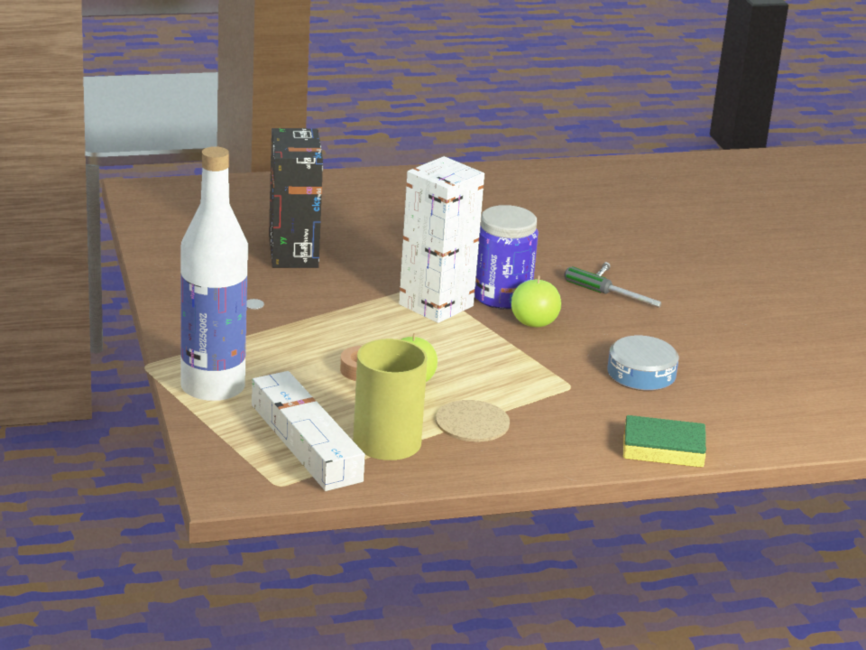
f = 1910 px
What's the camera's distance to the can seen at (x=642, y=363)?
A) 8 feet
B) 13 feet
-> A)
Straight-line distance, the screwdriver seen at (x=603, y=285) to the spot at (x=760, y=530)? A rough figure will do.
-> 4 feet
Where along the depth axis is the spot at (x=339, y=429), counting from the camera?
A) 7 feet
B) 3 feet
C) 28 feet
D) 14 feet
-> A)
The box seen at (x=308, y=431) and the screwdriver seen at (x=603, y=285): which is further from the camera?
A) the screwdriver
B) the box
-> A)
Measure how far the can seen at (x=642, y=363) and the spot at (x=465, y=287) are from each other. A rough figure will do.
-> 1 foot
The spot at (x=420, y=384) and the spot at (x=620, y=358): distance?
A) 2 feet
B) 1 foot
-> B)
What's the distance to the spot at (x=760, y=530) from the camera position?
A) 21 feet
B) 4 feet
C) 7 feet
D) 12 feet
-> D)
